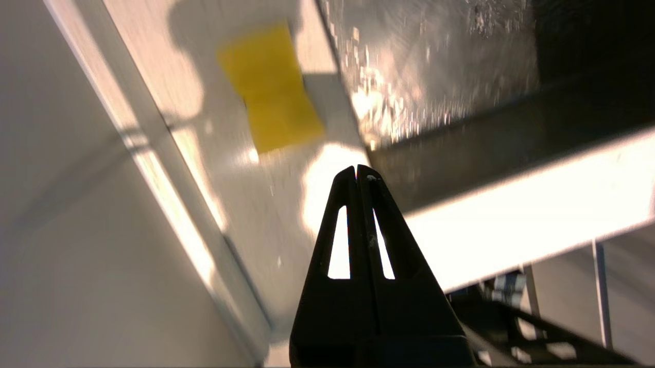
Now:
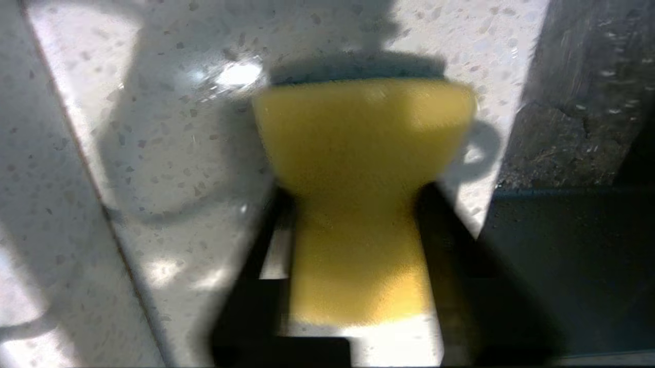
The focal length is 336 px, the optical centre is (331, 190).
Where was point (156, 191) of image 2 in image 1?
[203, 142]
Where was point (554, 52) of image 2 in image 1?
[444, 29]
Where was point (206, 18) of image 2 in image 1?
[203, 59]
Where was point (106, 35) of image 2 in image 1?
[171, 78]
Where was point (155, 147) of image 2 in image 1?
[198, 120]
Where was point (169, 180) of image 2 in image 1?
[207, 134]
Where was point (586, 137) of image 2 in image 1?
[501, 74]
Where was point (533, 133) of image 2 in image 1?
[458, 85]
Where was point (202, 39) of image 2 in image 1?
[204, 68]
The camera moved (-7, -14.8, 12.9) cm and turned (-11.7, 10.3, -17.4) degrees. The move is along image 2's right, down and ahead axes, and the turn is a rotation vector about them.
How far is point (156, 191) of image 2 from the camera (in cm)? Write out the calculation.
In image 1: (203, 142)
Lens distortion: small
Without the rotation = (203, 142) rotated by (11.7, -10.3, 17.4) degrees = (153, 9)
Disparity in y = 9 - 191 = -182 px
Pixels from centre = 9 - 190 = -181 px
Depth = (focal length · move down - pixels from centre · move ahead) / disparity = (336 · (-14.8) - (-181) · 12.9) / (-182) = (-4972.8 - (-2334.9)) / (-182) = -2637.9 / (-182) = 14.5 cm
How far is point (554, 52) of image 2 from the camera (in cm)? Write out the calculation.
In image 1: (444, 29)
Lens distortion: small
Without the rotation = (444, 29) rotated by (11.7, -10.3, 17.4) degrees = (445, -15)
Disparity in x = 445 - 554 = -109 px
Pixels from centre = 445 - 331 = 114 px
Depth = (focal length · move right - pixels from centre · move ahead) / disparity = (336 · (-7) - 114 · 12.9) / (-109) = (-2352 - 1470.6) / (-109) = -3822.6 / (-109) = 35.1 cm
